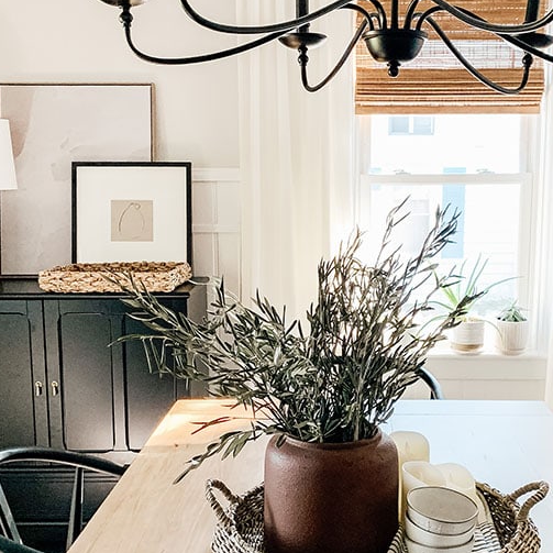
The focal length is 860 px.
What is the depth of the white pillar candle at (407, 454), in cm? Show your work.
Endpoints: (392, 432), (400, 522)
Real size ≈ 15.9 cm
Size in the image = √((400 − 392)² + (522 − 432)²) = 90 px
Distance from the camera = focal length × real size ÷ size in the image = 860 × 15.9 ÷ 90 = 151.9 cm
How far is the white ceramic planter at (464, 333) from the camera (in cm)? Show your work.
Endpoints: (448, 336), (484, 336)
Real size ≈ 15.0 cm
Size in the image = 484 − 448 = 36 px
Distance from the camera = focal length × real size ÷ size in the image = 860 × 15.0 ÷ 36 = 358.3 cm
